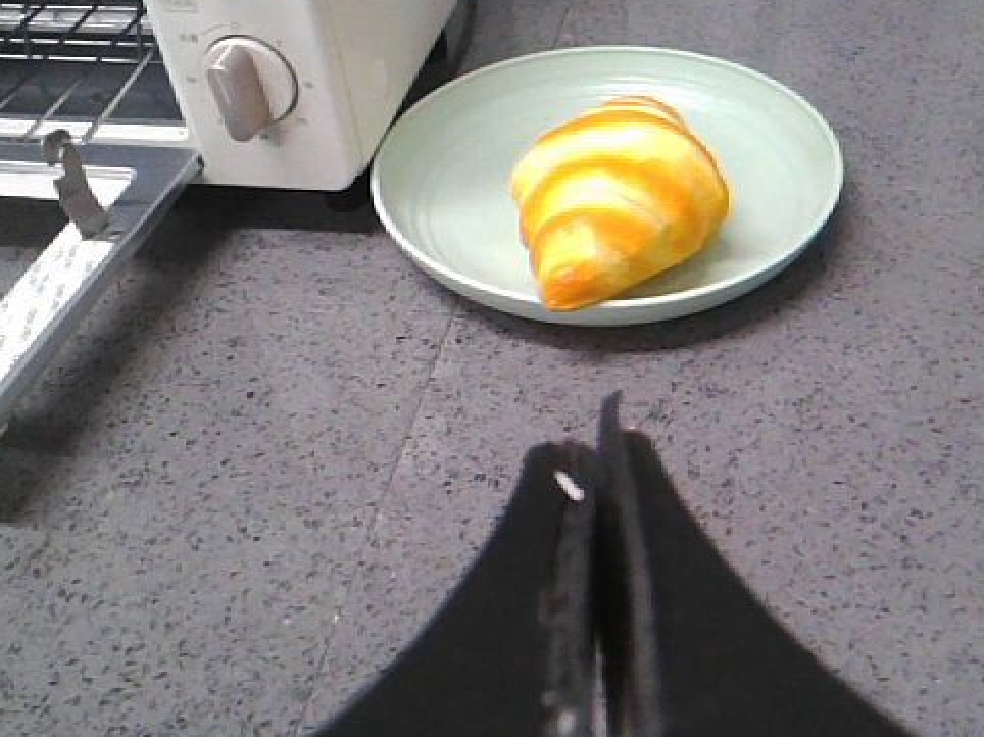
The gripper's remaining advance to be level with the plate at <764, 152> is 13.2in.
With the gripper as reference, the plate at <764, 152> sits to the right.
